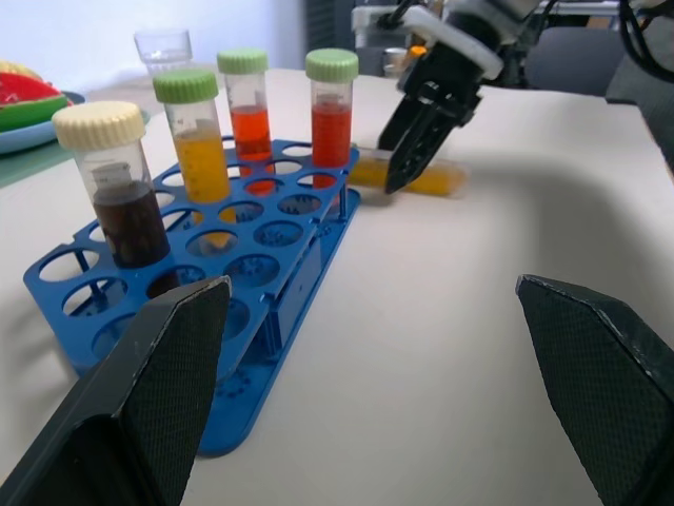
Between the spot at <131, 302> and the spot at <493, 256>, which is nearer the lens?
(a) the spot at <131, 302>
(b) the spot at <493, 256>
(a)
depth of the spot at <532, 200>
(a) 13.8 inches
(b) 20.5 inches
(a)
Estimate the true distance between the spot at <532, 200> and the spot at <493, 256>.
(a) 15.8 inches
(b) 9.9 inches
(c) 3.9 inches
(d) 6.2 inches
(c)
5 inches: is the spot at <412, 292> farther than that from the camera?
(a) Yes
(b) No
(a)
